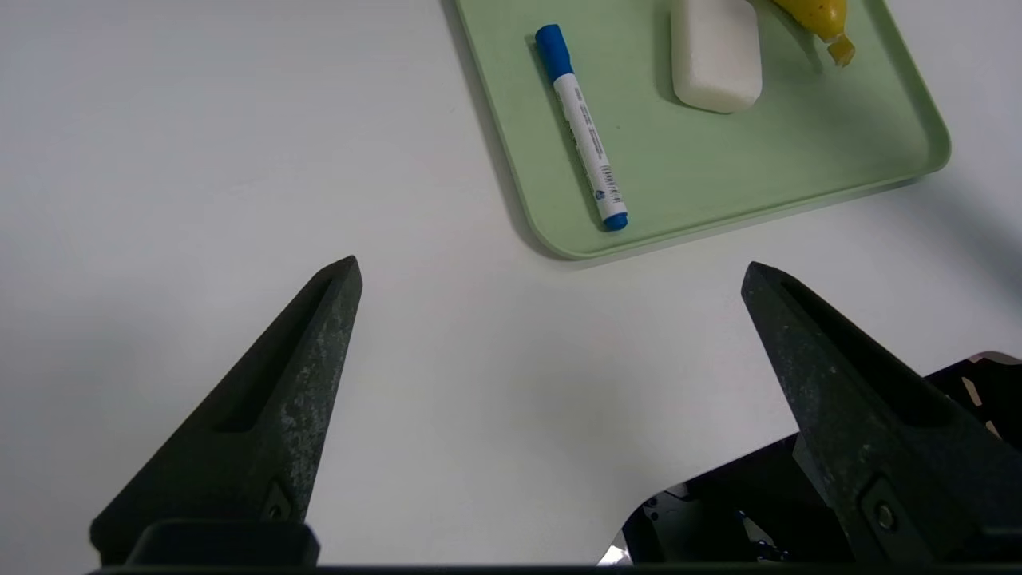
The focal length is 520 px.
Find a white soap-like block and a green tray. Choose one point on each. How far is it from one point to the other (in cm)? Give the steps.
White soap-like block: pixel (715, 30), depth: about 36.0 cm
Green tray: pixel (839, 134), depth: about 40.3 cm
Offset in the image plane: about 13.1 cm
Depth offset = 40.3 - 36.0 = 4.3 cm
Distance = sqrt(offset in the image plane^2 + depth offset^2) = sqrt(13.1^2 + 4.3^2) = 13.8 cm
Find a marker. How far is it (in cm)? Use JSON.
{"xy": [552, 46], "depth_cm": 33.7}
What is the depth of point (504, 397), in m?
0.290
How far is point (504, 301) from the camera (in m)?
0.304
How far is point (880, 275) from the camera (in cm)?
38.0
